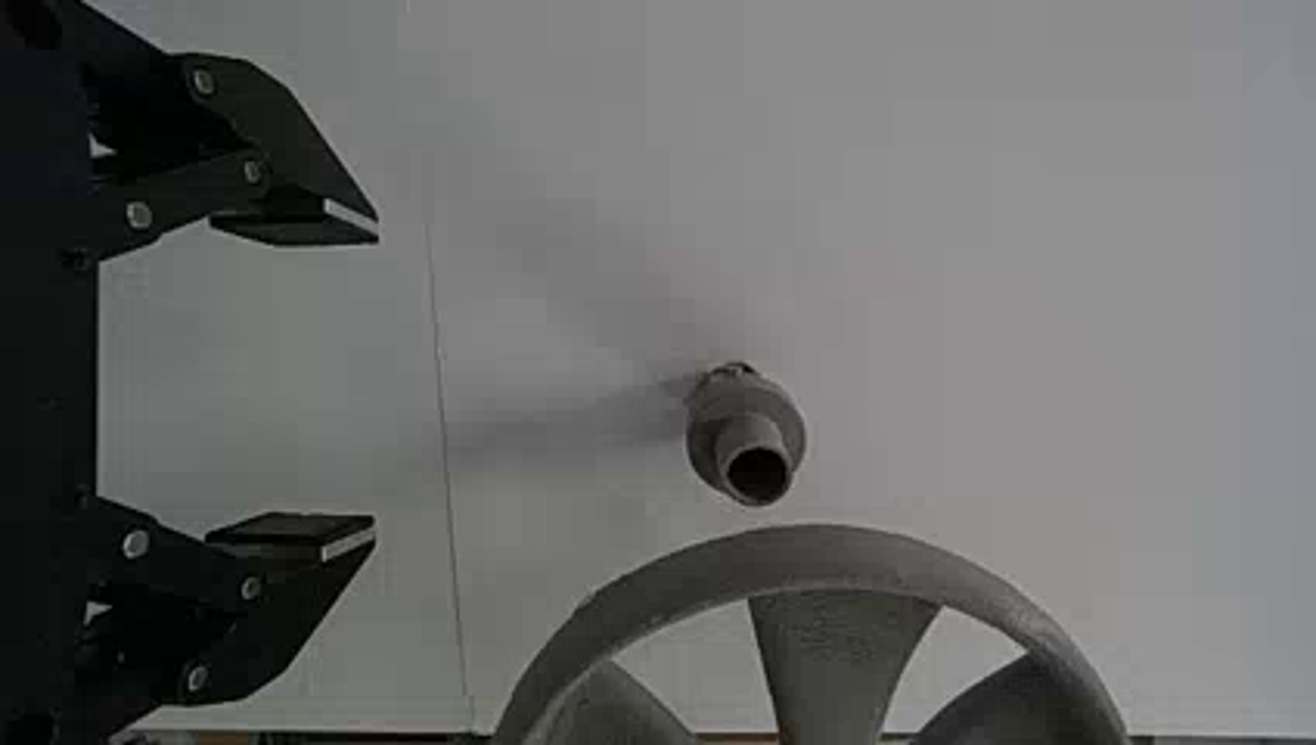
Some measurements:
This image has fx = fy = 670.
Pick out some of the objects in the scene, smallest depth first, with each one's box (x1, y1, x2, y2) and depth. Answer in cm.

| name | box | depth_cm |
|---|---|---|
| gray spoked wheel | [494, 525, 1127, 745] | 28.5 |
| gray pipe fitting | [686, 363, 807, 506] | 33.3 |

